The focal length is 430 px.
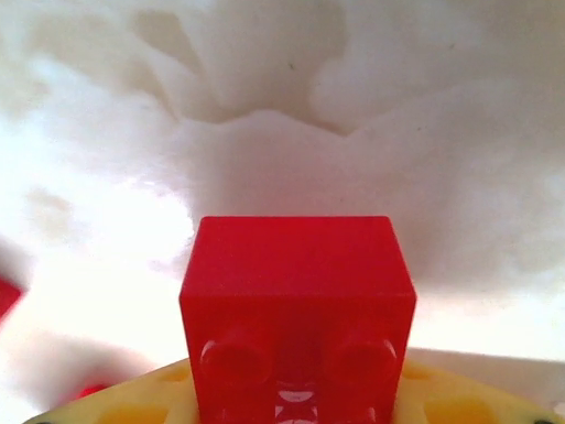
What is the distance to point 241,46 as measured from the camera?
3.20 inches

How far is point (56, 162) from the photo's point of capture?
9.4 cm

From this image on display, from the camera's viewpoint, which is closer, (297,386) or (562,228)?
(297,386)

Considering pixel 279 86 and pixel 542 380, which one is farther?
pixel 542 380

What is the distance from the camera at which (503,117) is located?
85 millimetres

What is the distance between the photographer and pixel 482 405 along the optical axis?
6.8cm

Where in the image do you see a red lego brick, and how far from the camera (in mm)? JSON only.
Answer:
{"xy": [299, 296], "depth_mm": 59}

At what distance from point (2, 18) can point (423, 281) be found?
0.10m

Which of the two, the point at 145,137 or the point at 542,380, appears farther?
the point at 542,380

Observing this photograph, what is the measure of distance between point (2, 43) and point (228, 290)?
6.8 centimetres

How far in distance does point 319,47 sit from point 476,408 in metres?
0.07

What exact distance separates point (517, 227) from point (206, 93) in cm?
7.3

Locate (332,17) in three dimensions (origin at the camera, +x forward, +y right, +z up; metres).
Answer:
(0.078, 0.009, 0.035)

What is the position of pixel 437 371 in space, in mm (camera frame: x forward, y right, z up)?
(80, 29, -30)

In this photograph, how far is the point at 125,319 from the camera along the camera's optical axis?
0.11 metres

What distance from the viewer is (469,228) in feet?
0.32

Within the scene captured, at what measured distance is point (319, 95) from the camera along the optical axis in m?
0.09

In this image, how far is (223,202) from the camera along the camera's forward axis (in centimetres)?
9.7
